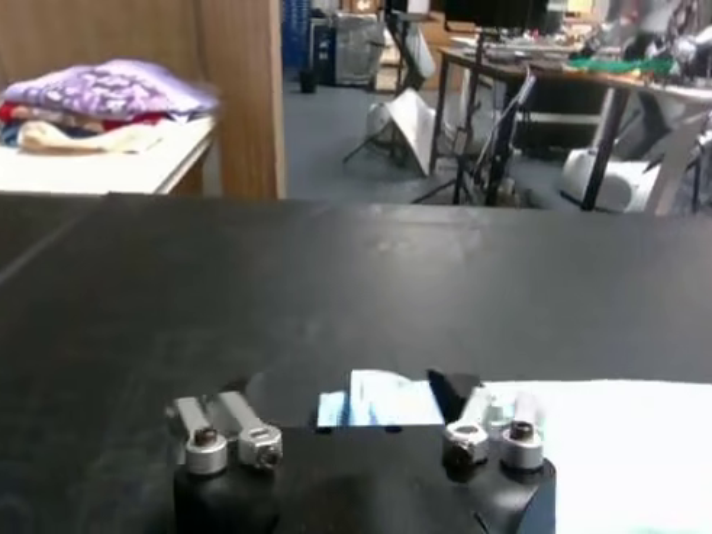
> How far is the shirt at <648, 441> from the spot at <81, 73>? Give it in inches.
about 32.3 in
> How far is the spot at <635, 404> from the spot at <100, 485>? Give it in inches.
about 10.9 in
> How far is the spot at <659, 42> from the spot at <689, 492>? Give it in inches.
about 107.3 in
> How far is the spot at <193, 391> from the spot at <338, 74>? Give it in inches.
about 245.1 in
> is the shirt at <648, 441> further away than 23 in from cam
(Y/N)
N
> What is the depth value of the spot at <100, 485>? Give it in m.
about 0.207 m
